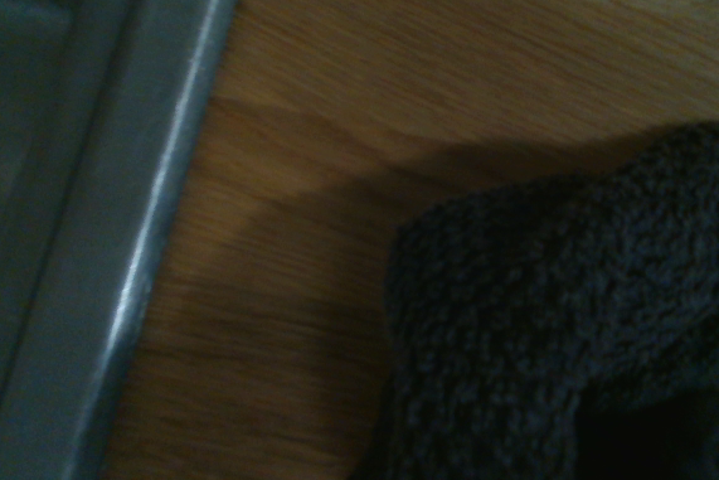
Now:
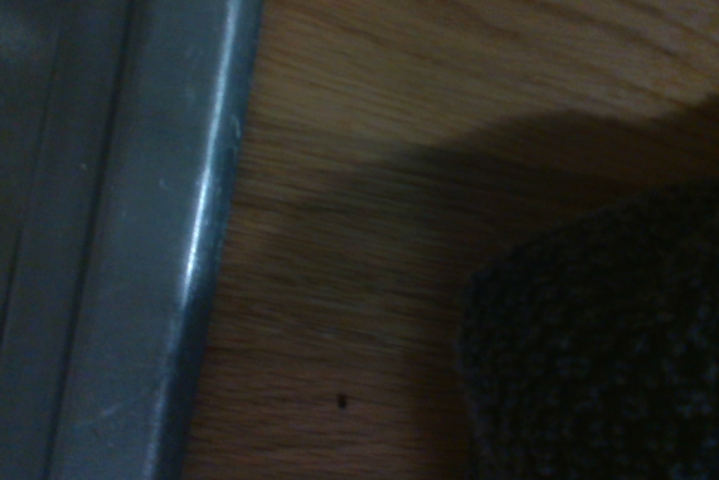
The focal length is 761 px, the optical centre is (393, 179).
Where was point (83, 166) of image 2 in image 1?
[17, 314]
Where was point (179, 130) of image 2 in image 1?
[99, 285]
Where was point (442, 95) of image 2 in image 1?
[332, 255]
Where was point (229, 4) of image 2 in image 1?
[151, 178]
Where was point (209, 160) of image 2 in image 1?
[123, 311]
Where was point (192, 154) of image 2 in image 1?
[108, 305]
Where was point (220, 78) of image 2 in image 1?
[139, 241]
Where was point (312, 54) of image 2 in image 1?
[222, 219]
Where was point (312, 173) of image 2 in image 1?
[216, 321]
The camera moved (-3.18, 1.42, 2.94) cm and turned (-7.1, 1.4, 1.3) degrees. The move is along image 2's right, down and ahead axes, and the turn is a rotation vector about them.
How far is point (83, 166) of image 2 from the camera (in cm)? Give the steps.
Match in image 1: (17, 314)
Lens distortion: small
With the camera's turn undone = (17, 314) rotated by (7.1, -1.4, -1.3) degrees = (1, 228)
Parallax in x = 1 - 83 = -82 px
Pixels from centre = 1 - 393 = -392 px
Depth = (focal length * move right - pixels from centre * move ahead) / parallax = (761 * (-3.18) - (-392) * 2.94) / (-82) = (-2419.98 - (-1152.48)) / (-82) = -1267.5 / (-82) = 15.5 cm
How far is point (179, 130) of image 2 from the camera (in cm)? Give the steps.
Match in image 1: (99, 285)
Lens distortion: small
With the camera's turn undone = (99, 285) rotated by (7.1, -1.4, -1.3) degrees = (82, 197)
Parallax in x = 82 - 179 = -97 px
Pixels from centre = 82 - 393 = -311 px
Depth = (focal length * move right - pixels from centre * move ahead) / parallax = (761 * (-3.18) - (-311) * 2.94) / (-97) = (-2419.98 - (-914.34)) / (-97) = -1505.64 / (-97) = 15.5 cm
